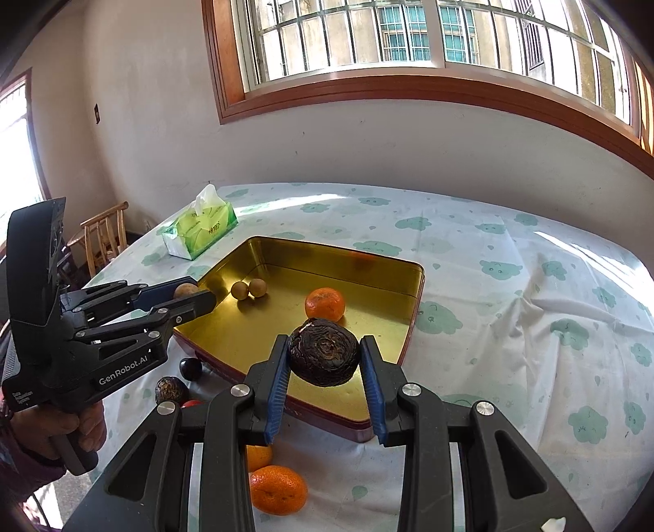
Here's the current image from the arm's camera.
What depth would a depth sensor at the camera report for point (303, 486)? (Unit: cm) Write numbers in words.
Thirteen centimetres.
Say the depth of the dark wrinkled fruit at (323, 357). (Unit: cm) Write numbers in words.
Eleven centimetres.
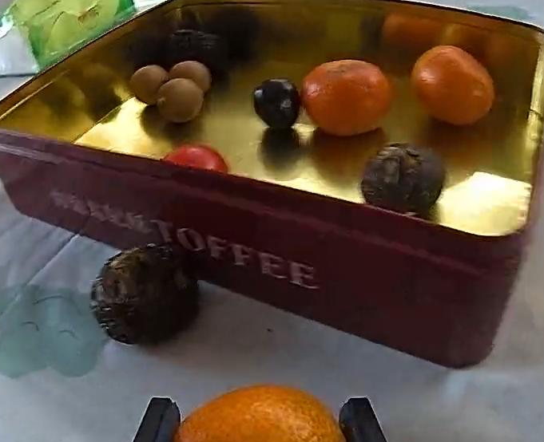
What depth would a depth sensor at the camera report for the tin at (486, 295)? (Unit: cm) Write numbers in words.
Twelve centimetres.
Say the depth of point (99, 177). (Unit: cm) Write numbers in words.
Sixteen centimetres.
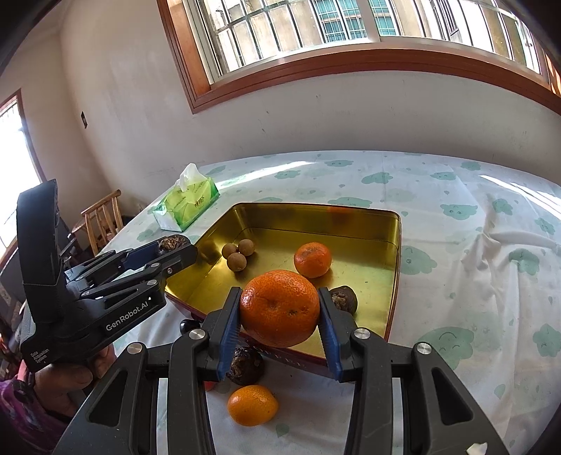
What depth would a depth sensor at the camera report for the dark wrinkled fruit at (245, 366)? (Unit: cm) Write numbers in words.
Sixteen centimetres.
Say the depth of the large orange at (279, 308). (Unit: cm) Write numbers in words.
Ten centimetres.
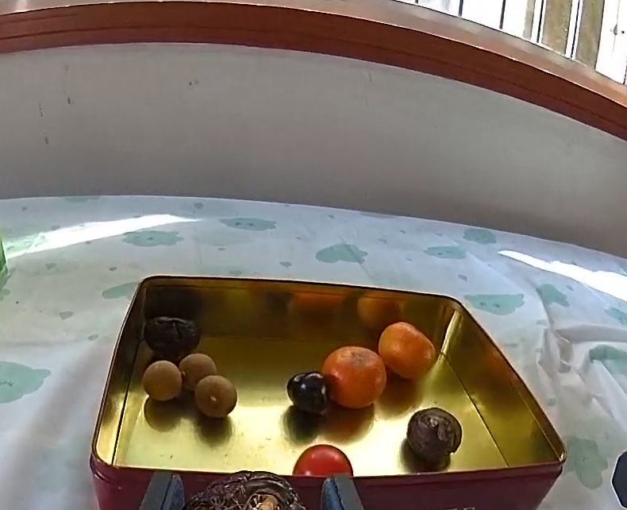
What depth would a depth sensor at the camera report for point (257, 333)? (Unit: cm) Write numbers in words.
Thirty-five centimetres.
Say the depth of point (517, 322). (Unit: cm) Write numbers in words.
Forty-six centimetres.
